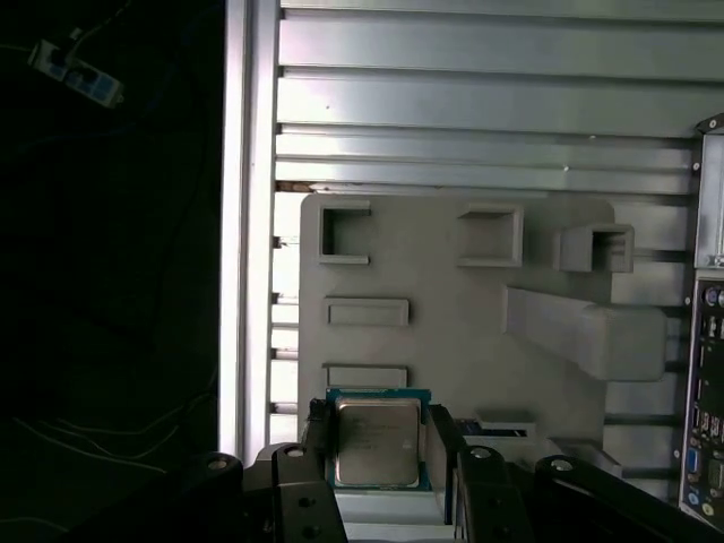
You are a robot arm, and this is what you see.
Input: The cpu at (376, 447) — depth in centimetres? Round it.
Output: 16cm.
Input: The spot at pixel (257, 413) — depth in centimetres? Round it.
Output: 32cm.
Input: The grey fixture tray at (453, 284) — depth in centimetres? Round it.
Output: 31cm.
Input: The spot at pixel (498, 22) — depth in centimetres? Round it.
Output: 31cm.
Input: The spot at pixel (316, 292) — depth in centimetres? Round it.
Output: 31cm.
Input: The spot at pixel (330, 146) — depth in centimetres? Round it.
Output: 31cm.
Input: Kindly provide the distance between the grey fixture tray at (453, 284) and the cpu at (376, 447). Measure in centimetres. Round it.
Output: 17cm.
